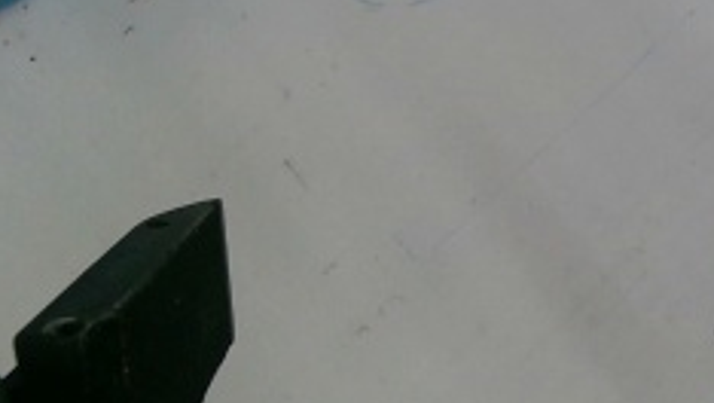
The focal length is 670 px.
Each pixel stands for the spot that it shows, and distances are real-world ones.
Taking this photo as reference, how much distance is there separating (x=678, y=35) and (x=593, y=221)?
0.263 ft

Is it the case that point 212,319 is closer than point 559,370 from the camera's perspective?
Yes

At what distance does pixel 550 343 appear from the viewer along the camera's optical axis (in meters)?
0.253

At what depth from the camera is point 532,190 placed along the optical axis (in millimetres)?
255

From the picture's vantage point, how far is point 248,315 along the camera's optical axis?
268mm

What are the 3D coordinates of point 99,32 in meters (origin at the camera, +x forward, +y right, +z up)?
(0.279, -0.104, 0.069)

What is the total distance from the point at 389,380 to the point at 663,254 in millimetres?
118

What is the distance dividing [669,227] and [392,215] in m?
0.108

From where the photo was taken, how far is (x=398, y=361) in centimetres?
26.0

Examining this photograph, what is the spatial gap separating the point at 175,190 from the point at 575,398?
0.584 ft

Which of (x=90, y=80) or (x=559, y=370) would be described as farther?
(x=90, y=80)

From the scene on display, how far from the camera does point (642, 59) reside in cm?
25.0

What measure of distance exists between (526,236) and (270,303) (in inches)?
4.12

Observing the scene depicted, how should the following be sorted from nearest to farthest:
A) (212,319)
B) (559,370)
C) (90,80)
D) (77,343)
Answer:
(77,343) < (212,319) < (559,370) < (90,80)

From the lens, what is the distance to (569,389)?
0.251 m

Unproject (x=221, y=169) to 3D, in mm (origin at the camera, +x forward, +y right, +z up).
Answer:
(271, -53, 13)

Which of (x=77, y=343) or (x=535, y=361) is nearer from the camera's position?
(x=77, y=343)

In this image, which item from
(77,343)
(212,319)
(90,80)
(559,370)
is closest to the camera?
(77,343)

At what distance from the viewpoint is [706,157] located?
246 mm

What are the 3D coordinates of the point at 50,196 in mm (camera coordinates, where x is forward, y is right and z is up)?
(280, -124, 2)

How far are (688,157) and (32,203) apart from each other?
0.263 m

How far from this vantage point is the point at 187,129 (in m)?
0.273

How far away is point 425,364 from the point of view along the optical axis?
0.849 ft
